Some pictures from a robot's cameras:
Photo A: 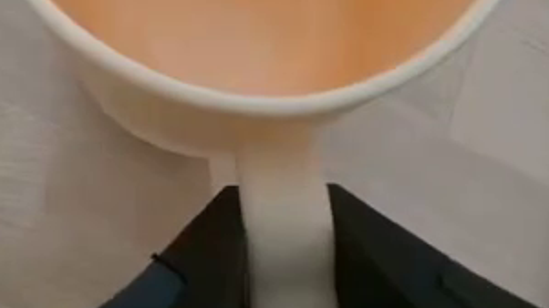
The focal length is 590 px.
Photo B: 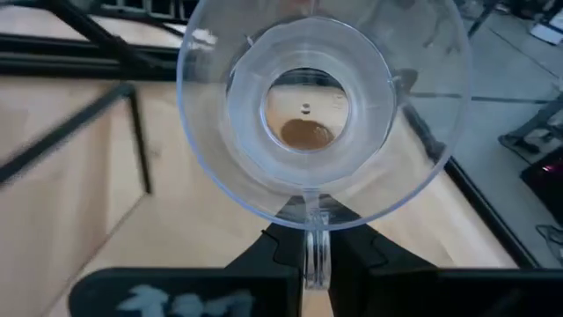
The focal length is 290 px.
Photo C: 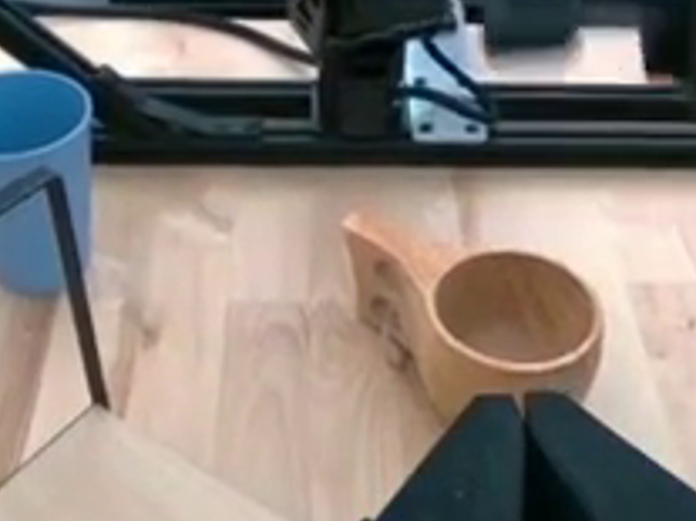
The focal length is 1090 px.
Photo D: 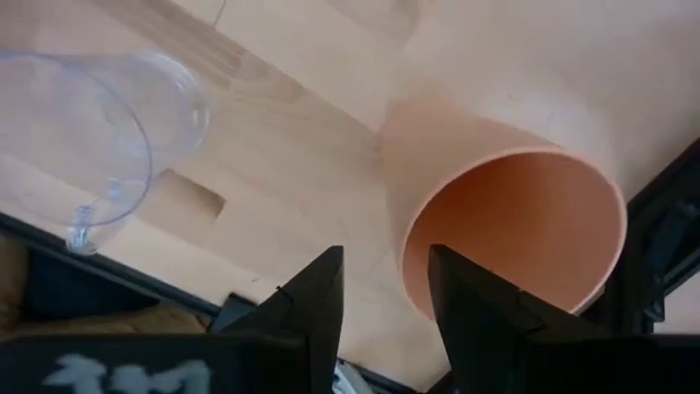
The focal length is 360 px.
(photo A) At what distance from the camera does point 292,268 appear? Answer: 0.090 metres
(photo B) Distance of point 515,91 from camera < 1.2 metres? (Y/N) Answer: N
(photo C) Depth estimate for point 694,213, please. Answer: 0.688 metres
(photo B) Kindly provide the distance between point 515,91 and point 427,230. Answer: 3.521 metres
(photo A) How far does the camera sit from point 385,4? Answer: 0.132 metres
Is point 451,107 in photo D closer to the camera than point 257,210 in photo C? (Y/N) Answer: Y
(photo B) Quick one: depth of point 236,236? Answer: 0.282 metres
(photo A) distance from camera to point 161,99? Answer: 0.078 metres
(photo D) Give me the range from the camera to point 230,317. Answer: 0.296 metres
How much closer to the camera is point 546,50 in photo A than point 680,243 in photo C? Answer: 0.455 metres
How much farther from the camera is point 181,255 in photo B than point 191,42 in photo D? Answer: 0.050 metres
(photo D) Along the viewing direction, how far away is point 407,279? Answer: 0.133 metres
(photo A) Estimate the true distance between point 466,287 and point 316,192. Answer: 0.030 metres
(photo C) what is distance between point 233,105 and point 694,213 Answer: 0.313 metres
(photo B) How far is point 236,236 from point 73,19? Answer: 0.341 metres
